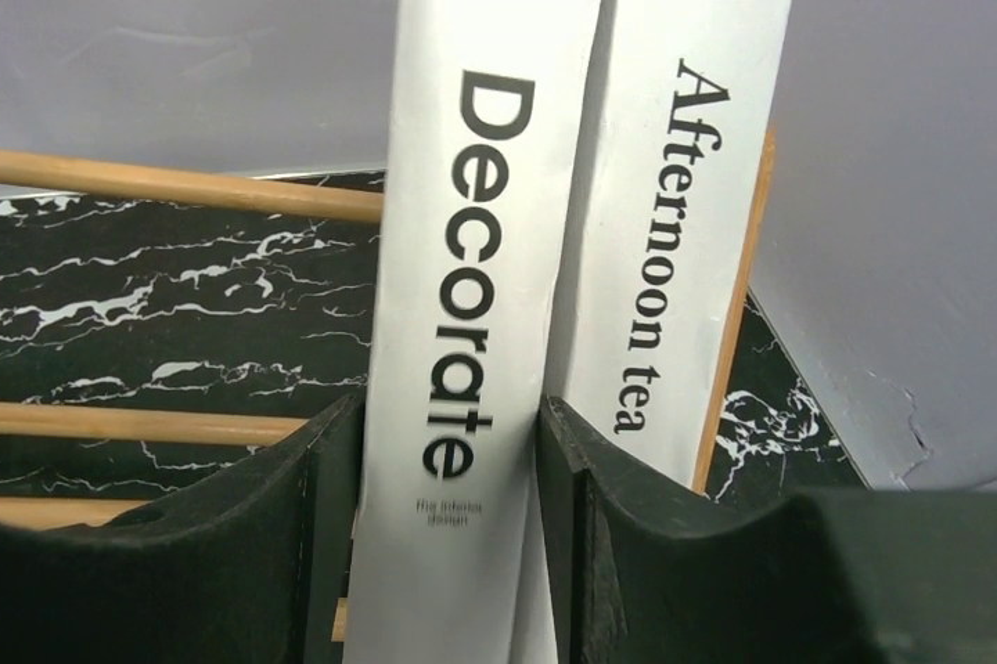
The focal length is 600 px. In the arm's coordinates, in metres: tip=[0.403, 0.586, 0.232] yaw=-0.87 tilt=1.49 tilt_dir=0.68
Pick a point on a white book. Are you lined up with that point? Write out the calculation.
White book: pixel (492, 56)
Where the gripper would land if it went straight down: (447, 409)
Error right in the image ≈ -0.001 m
Error up in the image ≈ 0.045 m
Image right, in the arm's axes = (cos(yaw), sin(yaw)) = (cos(-0.87), sin(-0.87)) = (0.645, -0.764)
Image up, in the arm's axes = (-sin(yaw), cos(yaw)) = (0.764, 0.645)
Move = error right * image right + error up * image up = -0.001 * (0.645, -0.764) + 0.045 * (0.764, 0.645) = (0.034, 0.030) m
New position = tip + move = (0.403, 0.586) + (0.034, 0.030) = (0.437, 0.616) m
Distance to move = sqrt(0.034^2 + 0.030^2) = 0.045 m
Lined up (within 0.02 m)? 0.045 >= 0.02, so no
